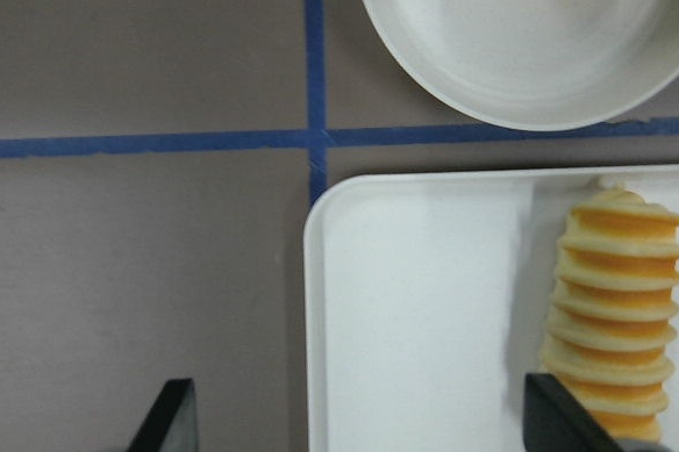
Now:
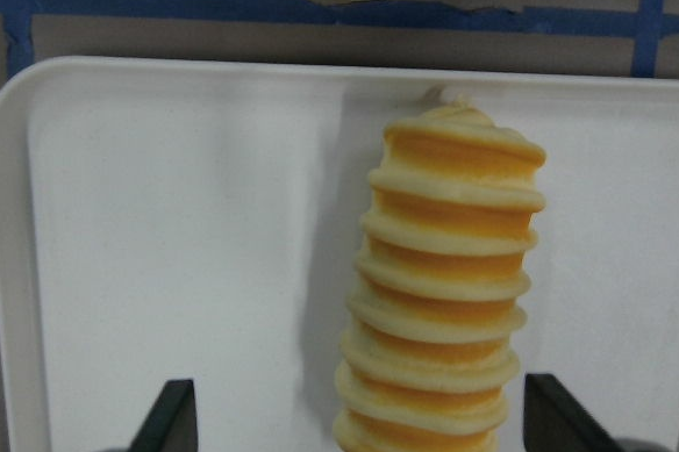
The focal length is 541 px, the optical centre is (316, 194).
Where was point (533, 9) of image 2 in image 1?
[656, 121]
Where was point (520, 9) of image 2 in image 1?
[648, 120]
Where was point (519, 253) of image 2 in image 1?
[670, 288]
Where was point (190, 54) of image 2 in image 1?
[428, 166]
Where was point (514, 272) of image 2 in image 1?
[668, 301]
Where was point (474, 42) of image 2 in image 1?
[618, 145]
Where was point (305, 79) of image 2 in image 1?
[507, 178]
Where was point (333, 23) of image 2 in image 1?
[523, 139]
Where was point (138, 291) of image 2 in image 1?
[393, 329]
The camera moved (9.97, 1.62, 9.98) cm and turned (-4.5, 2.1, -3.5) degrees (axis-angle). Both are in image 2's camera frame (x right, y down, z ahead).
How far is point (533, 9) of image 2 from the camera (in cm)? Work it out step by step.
In image 1: (656, 121)
Lens distortion: small
Without the rotation = (656, 121) rotated by (4.5, -2.1, 3.5) degrees = (638, 100)
Shift in x = 638 - 533 = 105 px
Pixels from centre = 638 - 316 = 322 px
Depth = (focal length * move right - pixels from centre * move ahead) / shift = (541 * 9.97 - 322 * 9.98) / 105 = (5393.77 - 3213.56) / 105 = 2180.21 / 105 = 20.8 cm
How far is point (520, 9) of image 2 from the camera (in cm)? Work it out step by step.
In image 1: (648, 120)
Lens distortion: small
Without the rotation = (648, 120) rotated by (4.5, -2.1, 3.5) degrees = (630, 98)
Shift in x = 630 - 520 = 110 px
Pixels from centre = 630 - 316 = 314 px
Depth = (focal length * move right - pixels from centre * move ahead) / shift = (541 * 9.97 - 314 * 9.98) / 110 = (5393.77 - 3133.72) / 110 = 2260.05 / 110 = 20.5 cm
